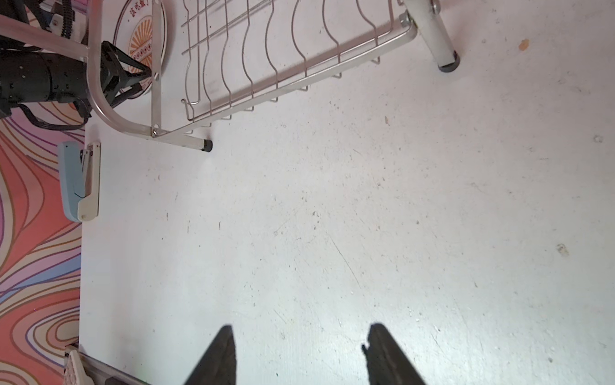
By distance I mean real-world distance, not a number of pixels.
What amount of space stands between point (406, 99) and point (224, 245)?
10.66 inches

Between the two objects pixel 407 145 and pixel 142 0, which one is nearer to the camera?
pixel 407 145

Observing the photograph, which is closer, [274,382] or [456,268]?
[456,268]

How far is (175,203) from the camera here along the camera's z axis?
459 millimetres

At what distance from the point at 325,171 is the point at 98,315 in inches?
21.66

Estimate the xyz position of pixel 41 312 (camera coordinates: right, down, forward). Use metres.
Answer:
(-0.555, 0.232, 0.635)

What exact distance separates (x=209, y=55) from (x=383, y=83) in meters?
0.27

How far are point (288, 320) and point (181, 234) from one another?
0.693 ft

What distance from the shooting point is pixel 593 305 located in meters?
0.20

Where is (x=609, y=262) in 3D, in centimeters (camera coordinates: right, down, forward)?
(18.7, 3.9, 20.0)

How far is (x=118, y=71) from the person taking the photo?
1.309 feet

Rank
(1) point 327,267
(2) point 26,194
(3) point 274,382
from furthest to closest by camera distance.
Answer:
(2) point 26,194 → (3) point 274,382 → (1) point 327,267

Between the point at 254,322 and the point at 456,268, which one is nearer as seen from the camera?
the point at 456,268

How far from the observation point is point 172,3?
482 millimetres

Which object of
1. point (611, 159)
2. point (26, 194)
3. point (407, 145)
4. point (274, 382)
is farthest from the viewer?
point (26, 194)

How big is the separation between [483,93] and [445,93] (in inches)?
1.07

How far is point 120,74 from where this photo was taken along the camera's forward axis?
40.4 centimetres

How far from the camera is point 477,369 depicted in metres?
0.24

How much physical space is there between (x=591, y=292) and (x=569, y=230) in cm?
3.6

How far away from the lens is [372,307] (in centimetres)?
28.5

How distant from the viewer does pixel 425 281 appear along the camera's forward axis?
26.0 centimetres

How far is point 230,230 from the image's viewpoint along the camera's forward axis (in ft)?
1.28

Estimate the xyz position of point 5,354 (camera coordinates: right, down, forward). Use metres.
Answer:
(-0.581, 0.289, 0.589)
